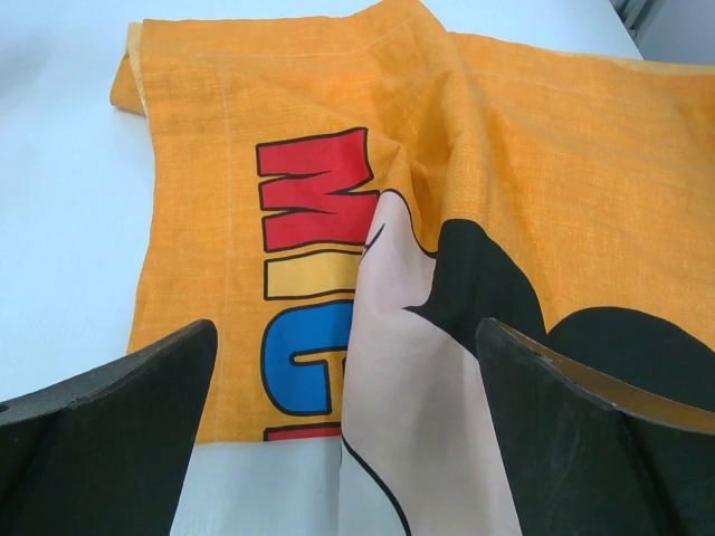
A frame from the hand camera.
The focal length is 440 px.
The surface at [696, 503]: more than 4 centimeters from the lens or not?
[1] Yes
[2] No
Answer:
1
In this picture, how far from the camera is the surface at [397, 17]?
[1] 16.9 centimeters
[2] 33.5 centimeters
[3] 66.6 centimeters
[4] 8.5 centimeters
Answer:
2
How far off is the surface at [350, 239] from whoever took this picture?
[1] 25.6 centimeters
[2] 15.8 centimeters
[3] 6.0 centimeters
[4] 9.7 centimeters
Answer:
1
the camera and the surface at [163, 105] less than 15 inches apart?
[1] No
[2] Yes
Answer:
2
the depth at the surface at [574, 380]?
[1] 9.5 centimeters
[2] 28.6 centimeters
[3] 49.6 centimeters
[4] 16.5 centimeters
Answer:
1
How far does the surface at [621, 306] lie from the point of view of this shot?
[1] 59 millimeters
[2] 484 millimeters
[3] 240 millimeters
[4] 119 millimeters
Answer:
3
